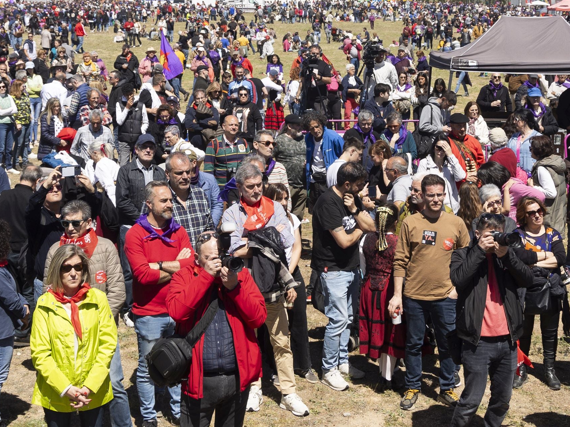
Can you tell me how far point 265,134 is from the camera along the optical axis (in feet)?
26.0

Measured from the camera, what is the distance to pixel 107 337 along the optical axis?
15.9ft

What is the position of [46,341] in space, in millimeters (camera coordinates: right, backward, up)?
(-1319, -4725, -701)

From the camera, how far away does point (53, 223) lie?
6.54 metres

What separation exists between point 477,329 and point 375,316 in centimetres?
161

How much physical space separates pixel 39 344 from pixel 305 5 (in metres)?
71.8

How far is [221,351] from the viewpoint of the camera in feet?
15.4

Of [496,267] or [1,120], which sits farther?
[1,120]

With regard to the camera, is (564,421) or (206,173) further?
(206,173)

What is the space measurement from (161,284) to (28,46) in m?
20.1

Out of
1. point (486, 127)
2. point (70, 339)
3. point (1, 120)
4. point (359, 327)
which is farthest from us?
point (1, 120)

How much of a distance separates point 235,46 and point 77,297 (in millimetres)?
26235

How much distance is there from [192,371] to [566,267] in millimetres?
3679

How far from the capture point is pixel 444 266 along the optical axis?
6012 millimetres

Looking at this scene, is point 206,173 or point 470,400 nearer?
point 470,400

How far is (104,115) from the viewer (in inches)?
378

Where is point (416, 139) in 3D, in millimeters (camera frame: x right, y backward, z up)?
(1700, -10621, 955)

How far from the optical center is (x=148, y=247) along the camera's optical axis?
5.70 metres

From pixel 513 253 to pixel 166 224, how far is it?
2308 mm

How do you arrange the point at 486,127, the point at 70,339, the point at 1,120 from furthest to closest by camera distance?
the point at 1,120 → the point at 486,127 → the point at 70,339

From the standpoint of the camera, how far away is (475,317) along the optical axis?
531 centimetres

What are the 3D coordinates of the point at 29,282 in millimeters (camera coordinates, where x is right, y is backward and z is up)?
(-2189, -7262, -575)

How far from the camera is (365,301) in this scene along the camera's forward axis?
689cm
